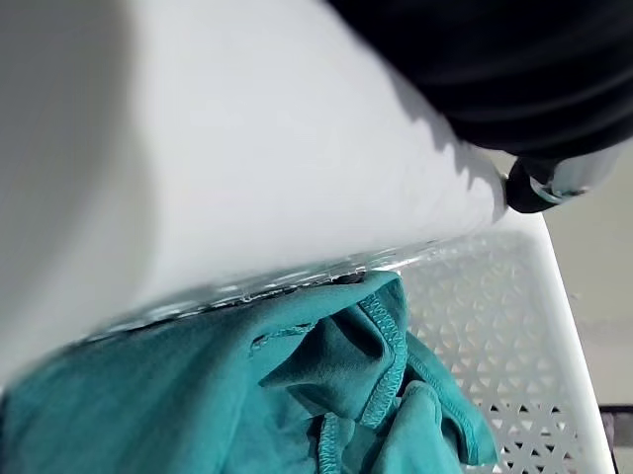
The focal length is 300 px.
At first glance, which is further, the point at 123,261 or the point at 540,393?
the point at 540,393

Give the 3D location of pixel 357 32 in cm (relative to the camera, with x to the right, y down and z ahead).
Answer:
(0.6, -3.8, 5.3)

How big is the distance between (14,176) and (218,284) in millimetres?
36

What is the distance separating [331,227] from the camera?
69mm

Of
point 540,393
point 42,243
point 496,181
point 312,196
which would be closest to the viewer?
point 42,243

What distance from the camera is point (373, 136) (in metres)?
0.065

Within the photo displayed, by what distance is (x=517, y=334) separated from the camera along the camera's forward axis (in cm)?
18.3

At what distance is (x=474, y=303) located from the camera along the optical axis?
0.634ft

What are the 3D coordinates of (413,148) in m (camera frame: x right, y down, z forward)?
(0.022, -0.024, 0.073)

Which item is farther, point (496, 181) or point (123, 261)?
point (496, 181)

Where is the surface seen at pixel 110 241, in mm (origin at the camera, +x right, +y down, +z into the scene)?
(-31, -1, 43)

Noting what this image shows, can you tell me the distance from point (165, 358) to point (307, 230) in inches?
1.52

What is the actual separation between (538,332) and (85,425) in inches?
8.07

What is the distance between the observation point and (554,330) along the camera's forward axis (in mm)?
163

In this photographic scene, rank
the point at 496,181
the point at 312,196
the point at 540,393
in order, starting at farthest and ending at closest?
the point at 540,393, the point at 496,181, the point at 312,196

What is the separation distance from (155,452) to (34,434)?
0.078 ft

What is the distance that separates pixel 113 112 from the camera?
0.133 ft

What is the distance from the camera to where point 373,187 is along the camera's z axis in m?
0.072

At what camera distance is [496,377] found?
19.8 centimetres

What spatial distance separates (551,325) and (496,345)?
0.042 metres

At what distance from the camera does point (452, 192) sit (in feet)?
0.280

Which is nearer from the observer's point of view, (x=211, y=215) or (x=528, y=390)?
(x=211, y=215)
